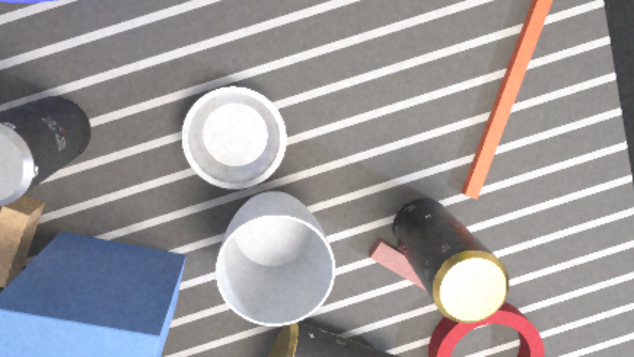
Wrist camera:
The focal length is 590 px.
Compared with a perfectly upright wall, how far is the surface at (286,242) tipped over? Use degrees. 90 degrees
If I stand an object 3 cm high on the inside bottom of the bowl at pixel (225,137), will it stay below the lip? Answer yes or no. no
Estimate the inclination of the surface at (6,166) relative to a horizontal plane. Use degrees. 0 degrees
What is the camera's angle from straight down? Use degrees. 15 degrees
